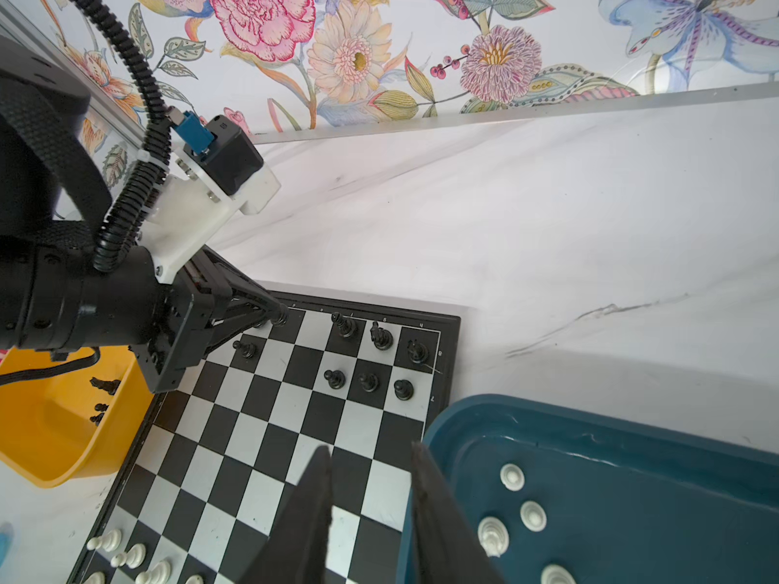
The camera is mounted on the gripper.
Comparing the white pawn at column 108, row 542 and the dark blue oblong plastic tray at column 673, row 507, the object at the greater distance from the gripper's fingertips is the white pawn.
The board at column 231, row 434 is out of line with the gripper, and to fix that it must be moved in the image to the right.
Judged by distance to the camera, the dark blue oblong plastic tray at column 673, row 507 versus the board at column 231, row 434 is closer.
